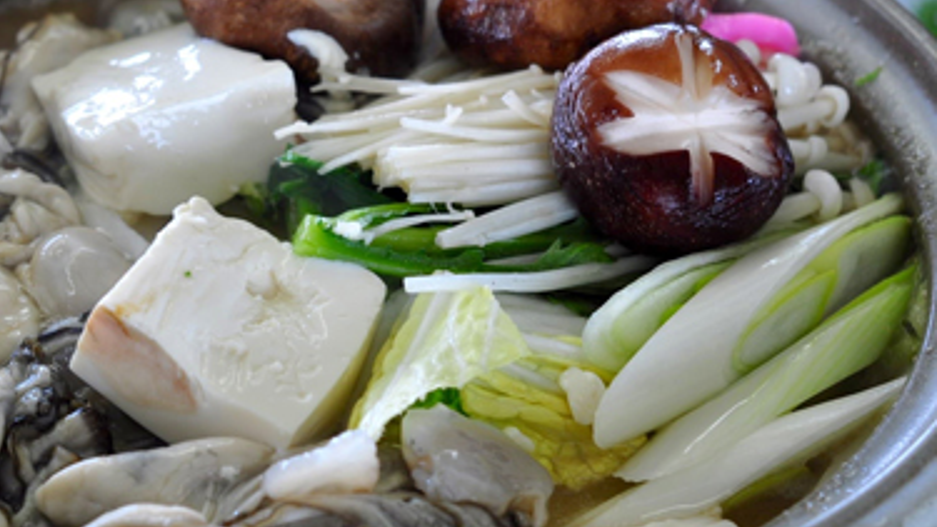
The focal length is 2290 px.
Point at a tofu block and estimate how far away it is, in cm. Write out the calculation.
Position in the image: (231, 335)
Endpoints: (83, 333), (371, 335)
Span in pixels = √((371 − 83)² + (335 − 333)²) = 288 px
Real span ≈ 6.0 cm
Distance = focal length × real span ÷ span in pixels = 2290 × 6.0 ÷ 288 = 47.7 cm
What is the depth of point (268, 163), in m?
0.53
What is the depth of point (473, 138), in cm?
51.2
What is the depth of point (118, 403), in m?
0.48
